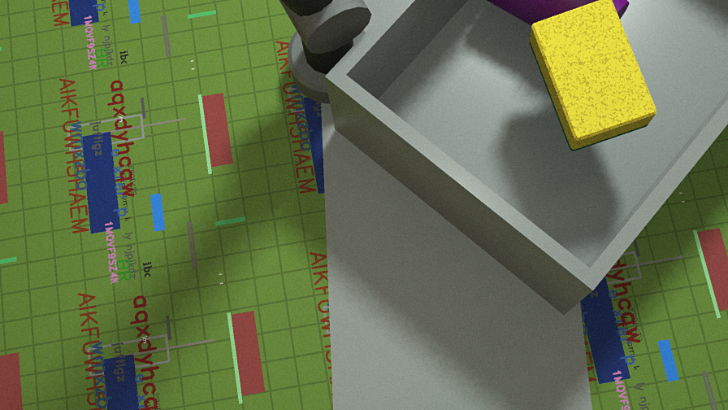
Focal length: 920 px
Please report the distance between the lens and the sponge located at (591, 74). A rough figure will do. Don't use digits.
Seventy-two centimetres.
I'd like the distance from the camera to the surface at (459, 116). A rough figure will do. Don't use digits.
Eighty-three centimetres.
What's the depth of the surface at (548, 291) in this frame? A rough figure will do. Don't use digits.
Seventy-five centimetres.
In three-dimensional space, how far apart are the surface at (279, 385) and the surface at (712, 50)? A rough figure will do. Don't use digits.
Forty-nine centimetres.
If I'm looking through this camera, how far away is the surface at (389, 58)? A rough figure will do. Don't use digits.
Seventy-eight centimetres.
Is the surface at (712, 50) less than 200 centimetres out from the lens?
Yes.
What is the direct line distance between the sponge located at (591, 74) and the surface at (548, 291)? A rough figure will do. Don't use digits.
Eighteen centimetres.
